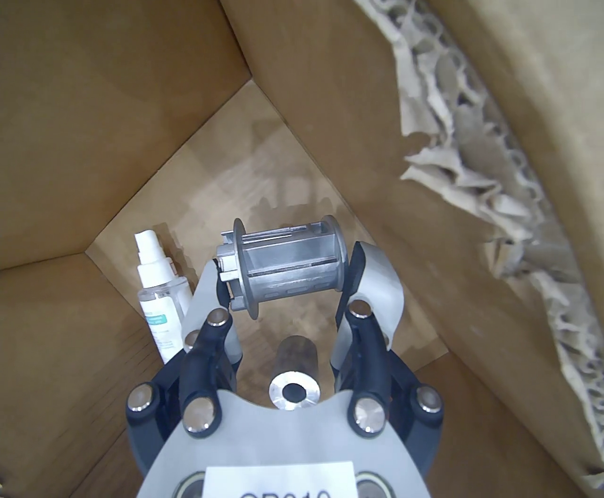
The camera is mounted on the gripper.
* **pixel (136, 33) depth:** 3.5in
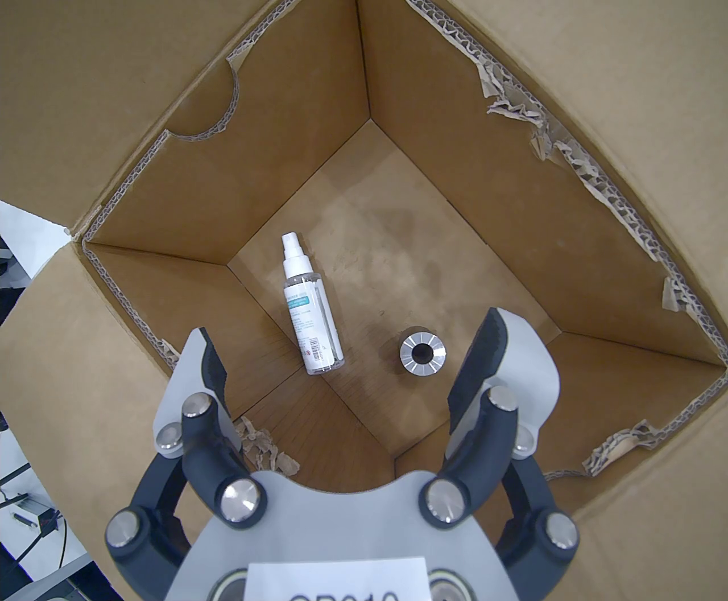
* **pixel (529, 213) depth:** 7.1in
